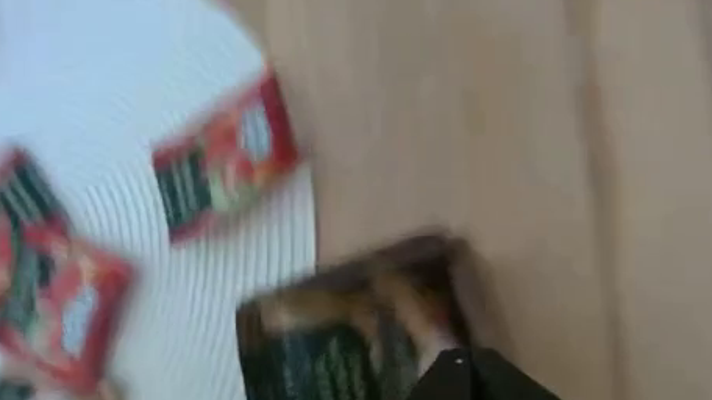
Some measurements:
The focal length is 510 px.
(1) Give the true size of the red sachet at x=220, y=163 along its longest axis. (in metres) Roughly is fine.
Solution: It's about 0.07 meters long.
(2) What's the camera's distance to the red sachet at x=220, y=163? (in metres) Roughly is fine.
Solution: 0.23 meters from the camera.
